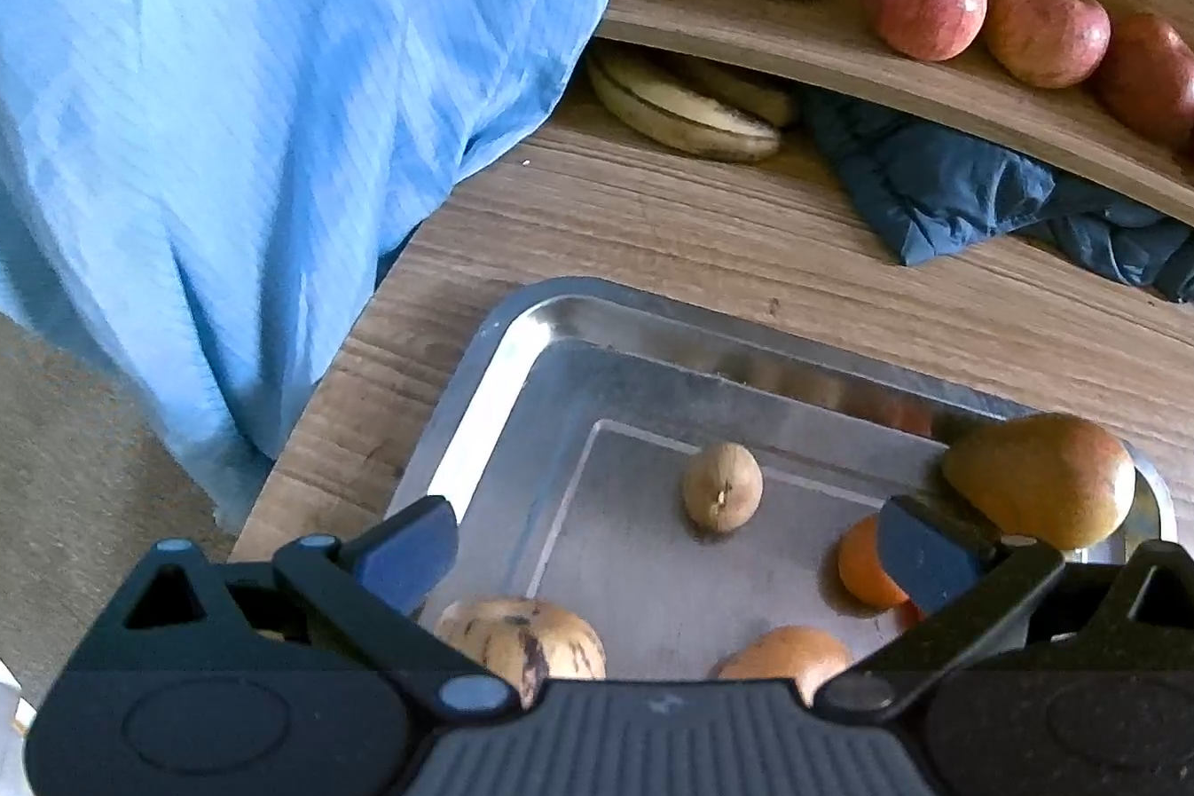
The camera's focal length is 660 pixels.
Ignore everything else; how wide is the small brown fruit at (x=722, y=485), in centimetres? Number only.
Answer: 2.6
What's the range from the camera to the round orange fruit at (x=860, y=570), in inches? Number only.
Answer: 7.9
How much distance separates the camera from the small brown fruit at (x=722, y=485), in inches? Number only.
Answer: 8.3
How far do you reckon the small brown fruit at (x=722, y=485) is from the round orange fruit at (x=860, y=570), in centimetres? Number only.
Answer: 5.5
